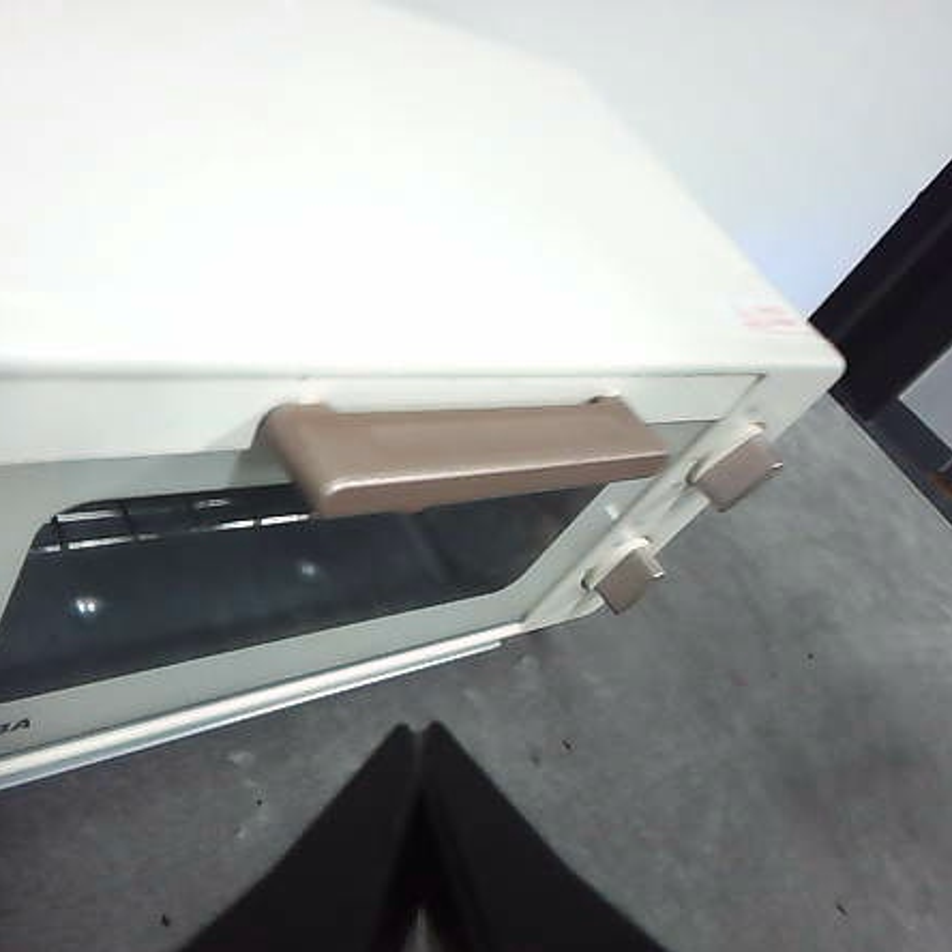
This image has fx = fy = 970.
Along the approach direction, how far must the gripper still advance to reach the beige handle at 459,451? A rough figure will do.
13cm ahead.
